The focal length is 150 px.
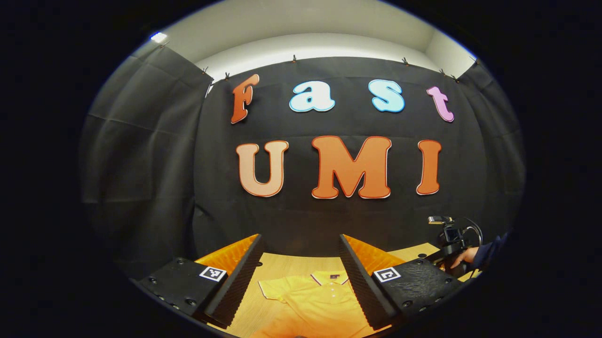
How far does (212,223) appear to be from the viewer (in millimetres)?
744

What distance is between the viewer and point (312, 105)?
0.749m

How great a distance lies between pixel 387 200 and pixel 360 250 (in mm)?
610

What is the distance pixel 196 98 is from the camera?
2.693 ft

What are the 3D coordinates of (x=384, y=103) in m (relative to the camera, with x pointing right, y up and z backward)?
(0.441, 0.404, -0.621)

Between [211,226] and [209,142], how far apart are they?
0.605 meters

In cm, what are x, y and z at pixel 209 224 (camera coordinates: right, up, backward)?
(-54.6, -36.1, -73.7)

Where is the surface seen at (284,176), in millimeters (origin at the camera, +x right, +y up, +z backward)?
(-80, -30, -755)

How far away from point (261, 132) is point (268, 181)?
1.026 ft

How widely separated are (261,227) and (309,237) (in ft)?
0.892

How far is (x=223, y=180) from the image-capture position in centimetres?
80.4

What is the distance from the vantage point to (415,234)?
52.6cm

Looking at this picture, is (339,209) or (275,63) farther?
(275,63)

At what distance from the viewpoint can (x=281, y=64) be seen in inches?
32.95

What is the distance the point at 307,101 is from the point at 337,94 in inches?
6.93

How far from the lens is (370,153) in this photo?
25.02 inches

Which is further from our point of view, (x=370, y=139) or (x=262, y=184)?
(x=262, y=184)

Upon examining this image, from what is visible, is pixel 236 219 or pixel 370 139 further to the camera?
pixel 236 219

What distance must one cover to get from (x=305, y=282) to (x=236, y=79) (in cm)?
151.4

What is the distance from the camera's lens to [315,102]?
0.747 metres

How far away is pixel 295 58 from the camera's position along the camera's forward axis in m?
0.835
